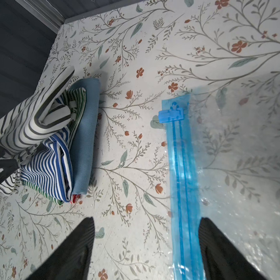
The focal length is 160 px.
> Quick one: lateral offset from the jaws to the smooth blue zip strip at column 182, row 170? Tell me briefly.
0.038 m right, approximately.
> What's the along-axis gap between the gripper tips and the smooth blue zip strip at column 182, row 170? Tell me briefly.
0.084 m.
